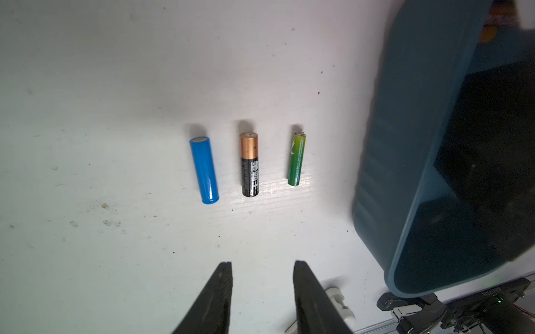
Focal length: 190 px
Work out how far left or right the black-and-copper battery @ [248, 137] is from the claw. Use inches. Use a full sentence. The lateral move that lines the hand up with the black-and-copper battery @ [248, 137] is 0.5 inches to the left.
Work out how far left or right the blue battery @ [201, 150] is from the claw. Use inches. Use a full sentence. The lateral move that lines the hand up with the blue battery @ [201, 150] is 1.7 inches to the left.
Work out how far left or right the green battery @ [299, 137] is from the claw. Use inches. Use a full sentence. The lateral move that lines the hand up with the green battery @ [299, 137] is 1.0 inches to the right.
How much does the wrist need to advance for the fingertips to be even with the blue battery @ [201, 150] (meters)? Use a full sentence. Counting only the direction the gripper points, the blue battery @ [201, 150] is ahead of the jaw tips by 0.057 meters.
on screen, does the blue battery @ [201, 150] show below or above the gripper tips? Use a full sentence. In the picture, the blue battery @ [201, 150] is above the gripper tips.
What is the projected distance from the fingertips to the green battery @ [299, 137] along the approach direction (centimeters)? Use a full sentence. The gripper's remaining advance to be level with the green battery @ [299, 137] is 7.6 centimeters.
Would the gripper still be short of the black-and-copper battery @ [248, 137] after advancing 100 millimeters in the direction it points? no
